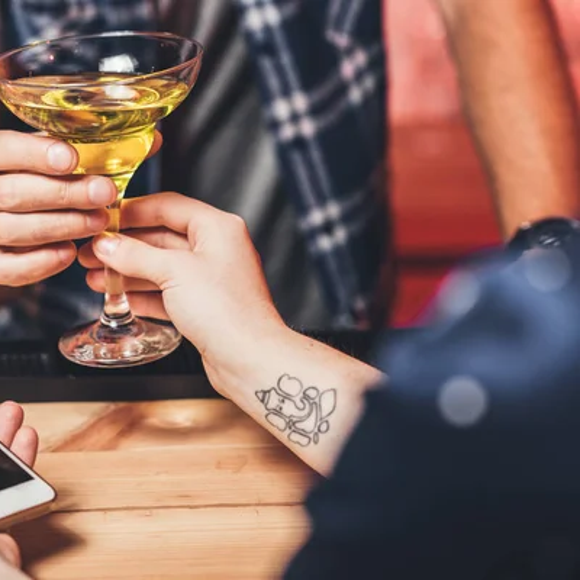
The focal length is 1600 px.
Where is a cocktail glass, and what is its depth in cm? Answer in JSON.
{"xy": [105, 142], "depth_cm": 86.4}
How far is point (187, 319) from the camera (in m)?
0.86
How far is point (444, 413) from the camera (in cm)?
63.3
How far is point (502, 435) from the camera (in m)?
0.62
